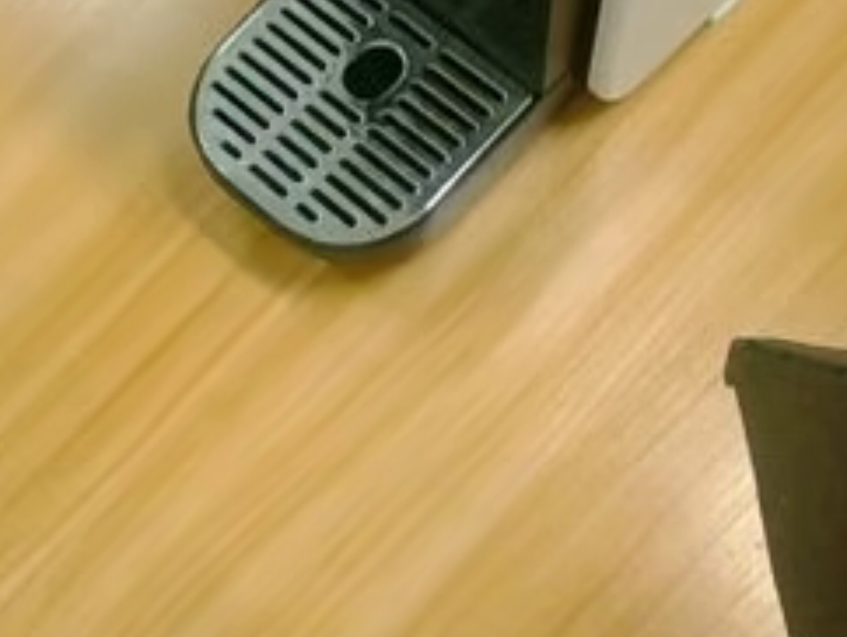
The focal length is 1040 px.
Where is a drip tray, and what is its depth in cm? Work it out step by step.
Pixel: (348, 110)
Opposite edges: (250, 204), (431, 23)
Size in pixels = √((431 − 250)² + (204 − 23)²) = 256 px
True size ≈ 7.3 cm
Depth = focal length × true size / size in pixels = 1040 × 7.3 / 256 = 29.7 cm
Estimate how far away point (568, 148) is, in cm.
31.2
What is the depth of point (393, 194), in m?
0.288
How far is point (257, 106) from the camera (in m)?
0.300
